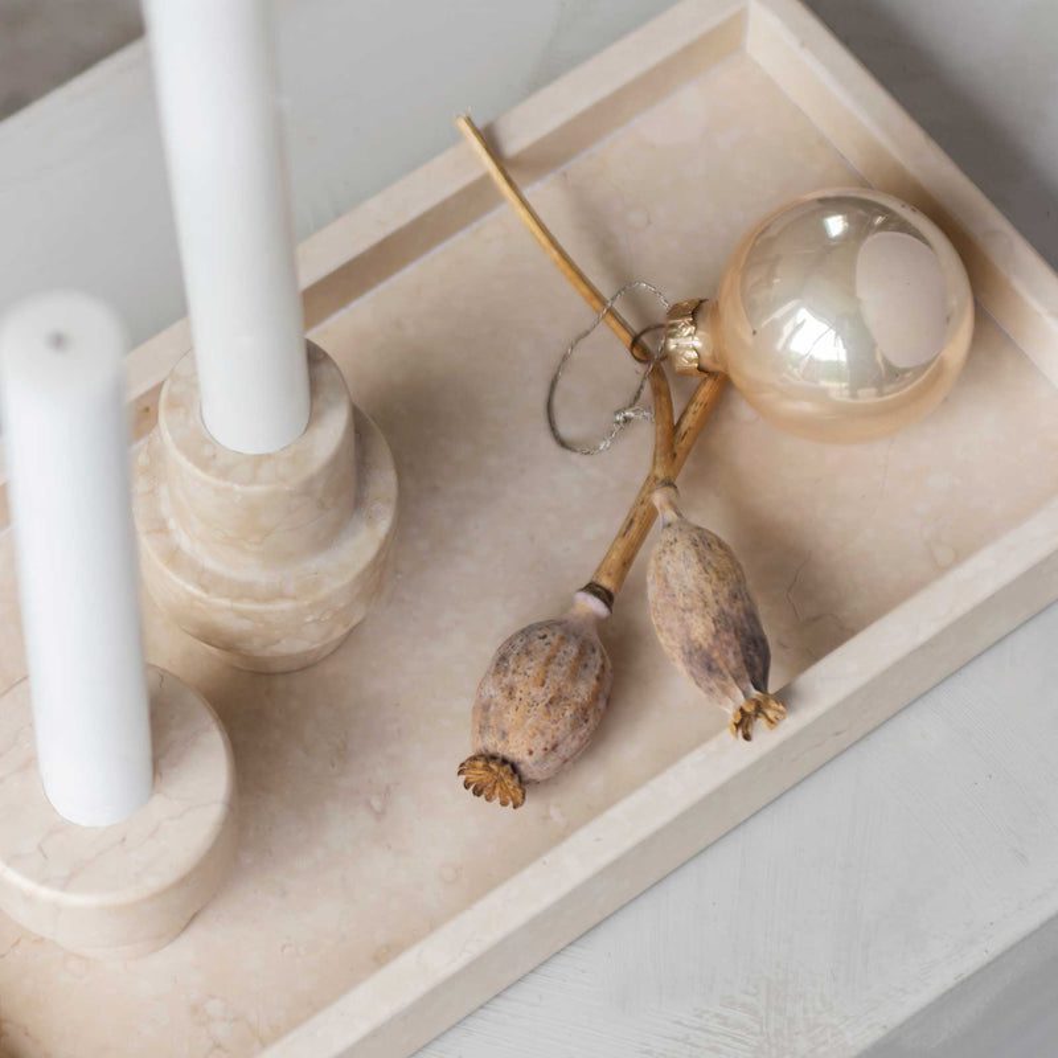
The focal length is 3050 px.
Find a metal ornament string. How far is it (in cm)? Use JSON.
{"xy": [638, 392], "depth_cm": 69.6}
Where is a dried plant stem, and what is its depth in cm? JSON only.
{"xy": [659, 384], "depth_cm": 68.4}
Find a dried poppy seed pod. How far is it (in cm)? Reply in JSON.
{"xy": [710, 619], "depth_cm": 63.3}
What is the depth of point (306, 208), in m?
0.760
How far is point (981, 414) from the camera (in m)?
0.697
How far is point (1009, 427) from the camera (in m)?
0.695
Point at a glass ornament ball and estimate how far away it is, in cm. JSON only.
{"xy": [841, 316], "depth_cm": 65.0}
